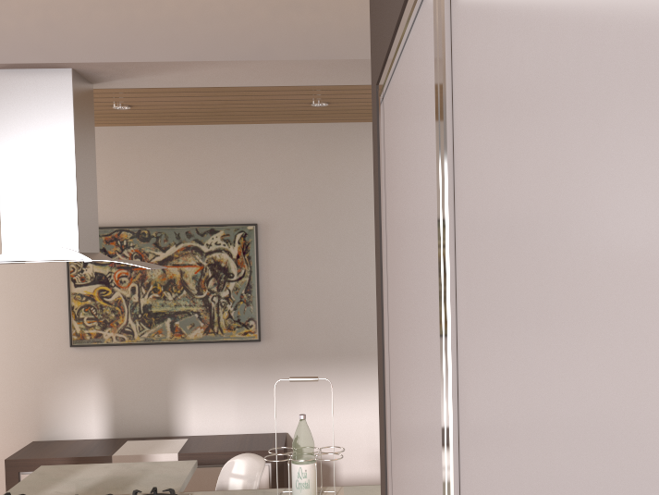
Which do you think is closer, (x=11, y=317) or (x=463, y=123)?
(x=463, y=123)

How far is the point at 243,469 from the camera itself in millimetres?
3937

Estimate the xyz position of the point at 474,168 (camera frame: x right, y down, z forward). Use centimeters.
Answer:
(9, -5, 51)

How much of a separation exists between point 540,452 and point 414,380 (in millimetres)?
502

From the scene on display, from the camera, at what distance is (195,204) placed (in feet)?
18.3

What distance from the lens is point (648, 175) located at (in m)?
0.24

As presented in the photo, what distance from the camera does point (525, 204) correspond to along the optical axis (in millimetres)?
386

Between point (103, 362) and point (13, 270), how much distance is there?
33.7 inches

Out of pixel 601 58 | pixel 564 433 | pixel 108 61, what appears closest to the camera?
pixel 601 58

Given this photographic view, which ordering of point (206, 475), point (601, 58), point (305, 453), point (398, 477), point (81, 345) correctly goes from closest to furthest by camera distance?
point (601, 58), point (398, 477), point (305, 453), point (206, 475), point (81, 345)

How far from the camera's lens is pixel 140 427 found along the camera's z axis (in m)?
5.57

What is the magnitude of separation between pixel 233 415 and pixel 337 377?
0.76 metres

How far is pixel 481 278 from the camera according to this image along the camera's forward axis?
0.50 metres

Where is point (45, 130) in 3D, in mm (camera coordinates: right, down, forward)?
(-922, -377, 2726)

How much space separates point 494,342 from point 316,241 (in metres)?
5.14

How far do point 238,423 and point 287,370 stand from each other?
1.62ft

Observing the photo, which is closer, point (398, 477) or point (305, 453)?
point (398, 477)

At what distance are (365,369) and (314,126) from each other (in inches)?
66.6

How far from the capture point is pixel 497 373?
17.8 inches

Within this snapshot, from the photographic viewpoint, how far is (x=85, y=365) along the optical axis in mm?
5569

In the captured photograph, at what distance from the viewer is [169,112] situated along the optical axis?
16.7 feet

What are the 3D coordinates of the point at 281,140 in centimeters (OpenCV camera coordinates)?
(-32, -72, 560)

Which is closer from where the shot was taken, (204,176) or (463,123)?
(463,123)
